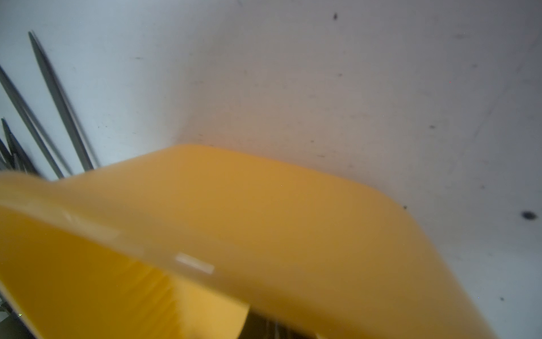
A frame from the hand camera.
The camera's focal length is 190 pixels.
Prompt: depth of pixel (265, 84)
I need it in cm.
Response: 7.9 cm.

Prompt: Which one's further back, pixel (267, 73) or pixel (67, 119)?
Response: Pixel (67, 119).

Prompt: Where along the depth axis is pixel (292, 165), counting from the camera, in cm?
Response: 8.9 cm.

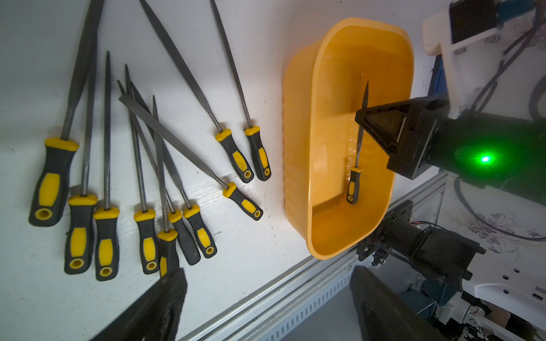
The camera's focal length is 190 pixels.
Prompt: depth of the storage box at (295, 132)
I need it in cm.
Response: 20.9 cm.

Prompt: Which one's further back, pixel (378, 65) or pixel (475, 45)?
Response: Pixel (378, 65).

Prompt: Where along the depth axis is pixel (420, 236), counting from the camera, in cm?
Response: 38.2 cm.

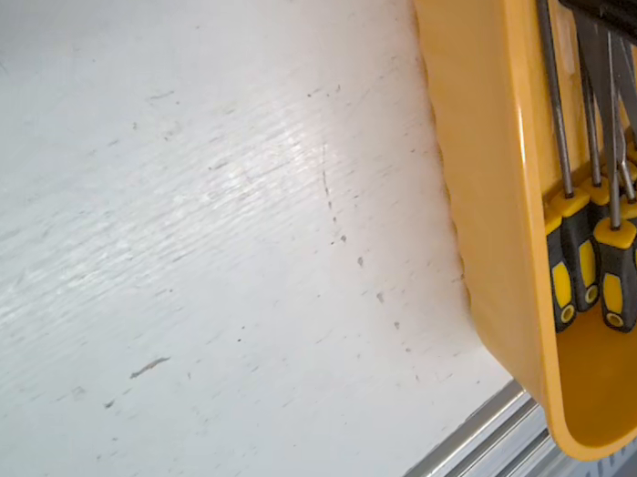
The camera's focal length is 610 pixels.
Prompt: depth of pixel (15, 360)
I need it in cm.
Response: 18.9 cm.

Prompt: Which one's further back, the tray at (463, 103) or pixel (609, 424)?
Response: Pixel (609, 424).

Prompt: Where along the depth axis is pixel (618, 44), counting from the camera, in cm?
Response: 22.1 cm.

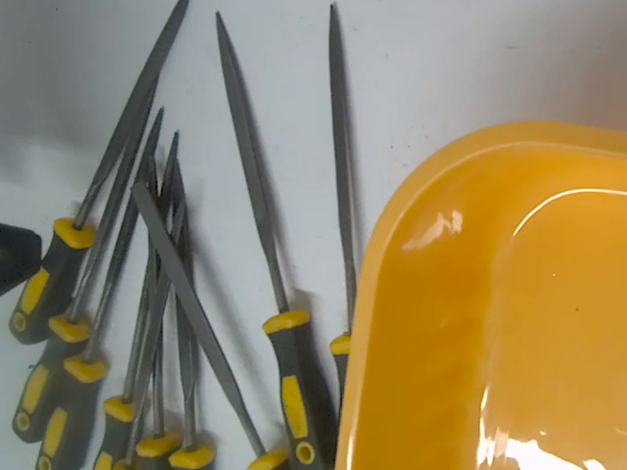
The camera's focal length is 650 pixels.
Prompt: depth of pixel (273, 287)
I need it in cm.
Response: 28.1 cm.

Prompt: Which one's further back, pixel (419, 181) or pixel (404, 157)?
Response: Pixel (404, 157).

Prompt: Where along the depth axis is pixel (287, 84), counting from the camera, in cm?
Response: 26.4 cm.

